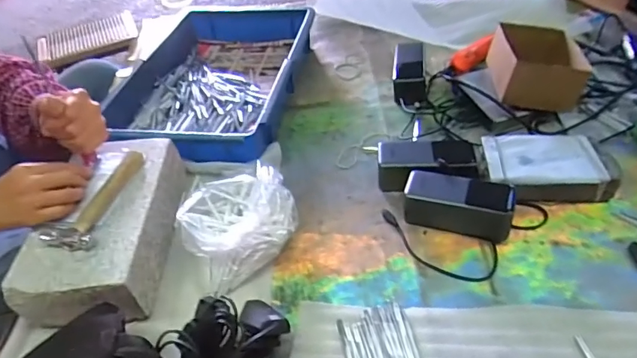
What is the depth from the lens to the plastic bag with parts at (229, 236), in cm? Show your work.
Edges: (185, 248), (289, 190)
True span parallel to the image plane ≈ 15.3 cm
Apparent span = √((289 - 185)² + (248 - 190)²) = 119 px
Focal length ≈ 460 px
Depth = focal length × true span / apparent span = 460 × 15.3 / 119 = 59.1 cm
